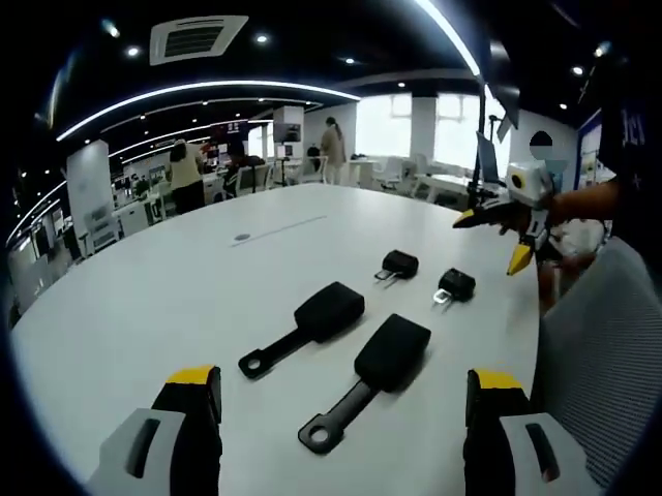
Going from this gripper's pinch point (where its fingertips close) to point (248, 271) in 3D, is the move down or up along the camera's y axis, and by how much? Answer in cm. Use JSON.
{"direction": "up", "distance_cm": 4.7}

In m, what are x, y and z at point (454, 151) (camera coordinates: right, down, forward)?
(2.040, -2.043, 3.197)

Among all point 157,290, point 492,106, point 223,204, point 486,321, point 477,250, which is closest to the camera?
point 486,321

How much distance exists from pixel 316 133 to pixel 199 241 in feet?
20.00

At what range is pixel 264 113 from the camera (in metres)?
5.00

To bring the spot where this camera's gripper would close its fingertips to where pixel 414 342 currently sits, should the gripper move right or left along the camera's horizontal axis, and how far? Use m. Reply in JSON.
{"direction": "right", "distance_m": 0.065}

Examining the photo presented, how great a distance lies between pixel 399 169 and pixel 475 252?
3028 millimetres

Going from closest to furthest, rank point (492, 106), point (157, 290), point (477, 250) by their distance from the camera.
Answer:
1. point (157, 290)
2. point (477, 250)
3. point (492, 106)

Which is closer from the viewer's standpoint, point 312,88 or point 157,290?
point 157,290

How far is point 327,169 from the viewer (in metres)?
2.99

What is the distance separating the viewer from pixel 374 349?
190mm

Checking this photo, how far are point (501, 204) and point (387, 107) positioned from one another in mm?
4935

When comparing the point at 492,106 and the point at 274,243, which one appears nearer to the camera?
the point at 274,243

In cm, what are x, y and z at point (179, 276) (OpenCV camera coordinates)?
(-30.8, 2.3, 33.5)

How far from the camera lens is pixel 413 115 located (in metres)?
3.48

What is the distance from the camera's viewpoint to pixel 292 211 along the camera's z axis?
653 millimetres

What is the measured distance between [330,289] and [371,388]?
0.12 metres

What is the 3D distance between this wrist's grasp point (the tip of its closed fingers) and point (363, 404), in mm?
81

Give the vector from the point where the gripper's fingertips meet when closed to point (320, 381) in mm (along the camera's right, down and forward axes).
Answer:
(-24, 52, 70)

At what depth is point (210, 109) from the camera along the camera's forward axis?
3.85 meters

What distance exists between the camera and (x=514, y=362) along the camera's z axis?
180 millimetres

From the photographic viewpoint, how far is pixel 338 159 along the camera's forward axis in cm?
294.9

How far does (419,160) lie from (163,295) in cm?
268.0

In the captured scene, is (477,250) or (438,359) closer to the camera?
(438,359)

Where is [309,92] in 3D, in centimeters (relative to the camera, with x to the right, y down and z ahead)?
(-76.2, -414.9, 405.2)

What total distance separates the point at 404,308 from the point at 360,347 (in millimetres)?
88

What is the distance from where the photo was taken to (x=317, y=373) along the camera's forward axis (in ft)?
0.64
